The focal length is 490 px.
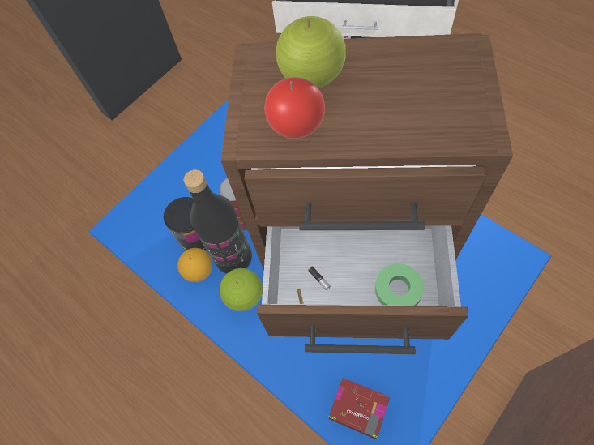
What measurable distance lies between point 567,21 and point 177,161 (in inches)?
72.78

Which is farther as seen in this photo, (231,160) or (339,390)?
(339,390)

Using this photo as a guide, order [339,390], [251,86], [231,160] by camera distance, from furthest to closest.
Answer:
[339,390]
[251,86]
[231,160]

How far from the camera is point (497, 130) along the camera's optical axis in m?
0.535

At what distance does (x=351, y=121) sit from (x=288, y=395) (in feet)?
1.715

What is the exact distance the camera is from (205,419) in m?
1.480

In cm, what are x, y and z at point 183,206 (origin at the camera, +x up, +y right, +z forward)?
(3.1, -21.4, 92.2)

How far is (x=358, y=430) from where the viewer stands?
0.805 metres

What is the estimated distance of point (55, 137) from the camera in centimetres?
201.4

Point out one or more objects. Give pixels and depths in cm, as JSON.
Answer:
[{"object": "battery", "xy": [318, 278], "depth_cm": 76.9}, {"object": "box", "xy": [359, 408], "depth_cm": 81.9}, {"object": "bottle", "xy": [217, 225], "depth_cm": 79.6}]

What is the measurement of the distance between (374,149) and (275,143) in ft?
0.364

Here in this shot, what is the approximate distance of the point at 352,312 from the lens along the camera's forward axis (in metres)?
0.625

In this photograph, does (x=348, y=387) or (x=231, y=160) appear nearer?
(x=231, y=160)

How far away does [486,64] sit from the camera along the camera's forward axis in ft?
1.894

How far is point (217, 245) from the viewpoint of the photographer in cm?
84.3

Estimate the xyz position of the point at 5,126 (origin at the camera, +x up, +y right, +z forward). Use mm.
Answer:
(405, -1235, 2061)

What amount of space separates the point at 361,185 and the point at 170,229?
46.8cm

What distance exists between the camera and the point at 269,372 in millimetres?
882
